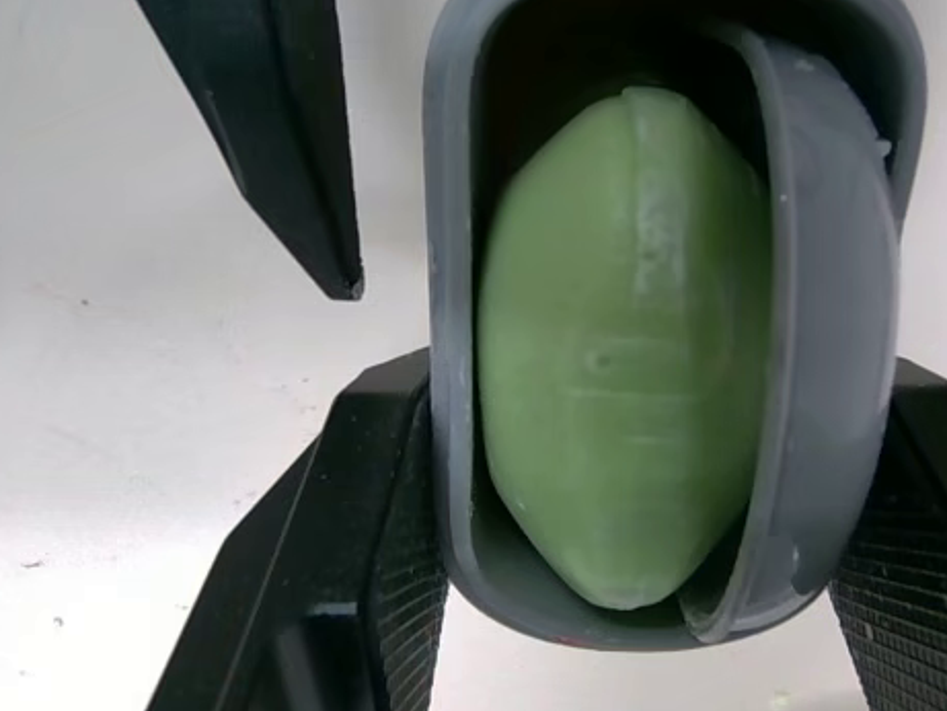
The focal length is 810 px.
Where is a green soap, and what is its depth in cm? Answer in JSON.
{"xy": [604, 348], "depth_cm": 6.1}
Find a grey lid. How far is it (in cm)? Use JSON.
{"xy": [822, 309], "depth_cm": 6.0}
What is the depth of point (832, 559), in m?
0.068
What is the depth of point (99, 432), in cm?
13.1
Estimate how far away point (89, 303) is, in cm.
12.8
